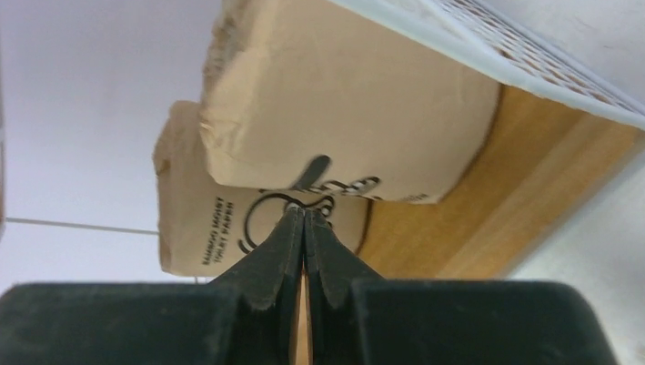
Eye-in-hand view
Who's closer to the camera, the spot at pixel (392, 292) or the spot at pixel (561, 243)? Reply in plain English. The spot at pixel (392, 292), I think.
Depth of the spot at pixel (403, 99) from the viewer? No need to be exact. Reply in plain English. Looks like 15 cm.
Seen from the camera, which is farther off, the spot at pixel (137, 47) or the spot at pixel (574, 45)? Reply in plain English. Probably the spot at pixel (137, 47).
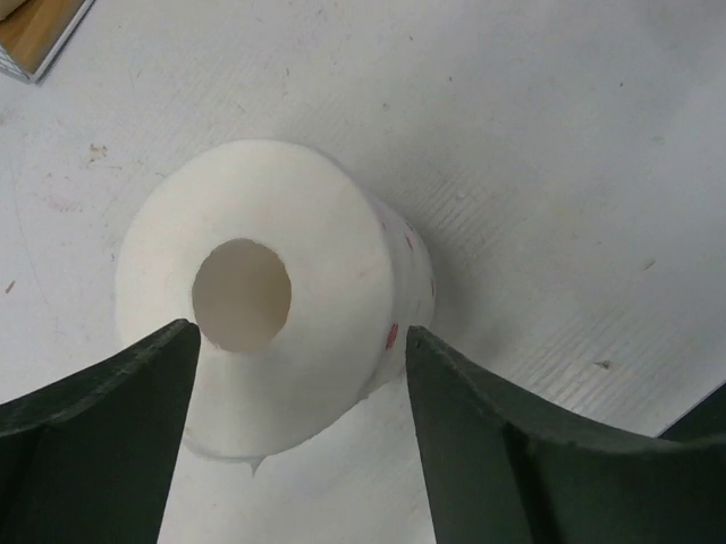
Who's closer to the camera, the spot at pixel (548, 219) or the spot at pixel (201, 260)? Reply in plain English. The spot at pixel (201, 260), I think.
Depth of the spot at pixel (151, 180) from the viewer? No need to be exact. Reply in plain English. Looks like 31 cm.
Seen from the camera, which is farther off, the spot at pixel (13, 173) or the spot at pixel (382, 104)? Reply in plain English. Probably the spot at pixel (13, 173).
